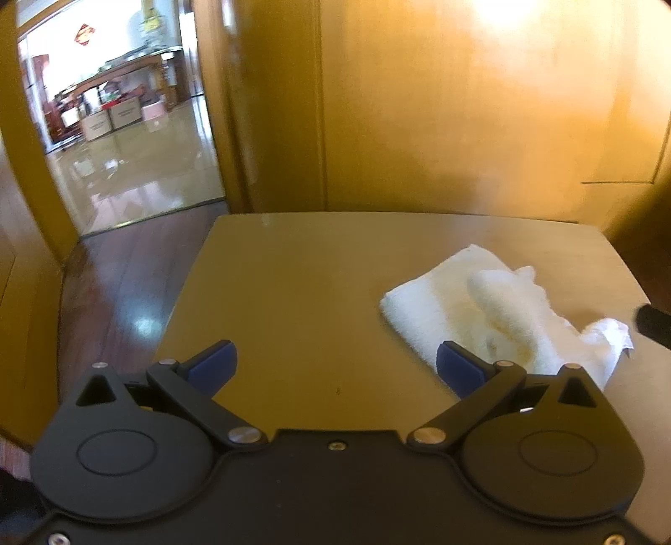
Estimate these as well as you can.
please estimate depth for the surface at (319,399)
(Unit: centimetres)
Maybe 25 centimetres.
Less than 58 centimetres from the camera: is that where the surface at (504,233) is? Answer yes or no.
yes
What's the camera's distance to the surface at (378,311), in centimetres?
Looks like 32 centimetres.
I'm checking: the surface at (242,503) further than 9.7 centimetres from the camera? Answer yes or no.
no
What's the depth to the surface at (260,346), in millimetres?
Approximately 288 millimetres.
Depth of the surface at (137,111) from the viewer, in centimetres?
It's 229 centimetres away.
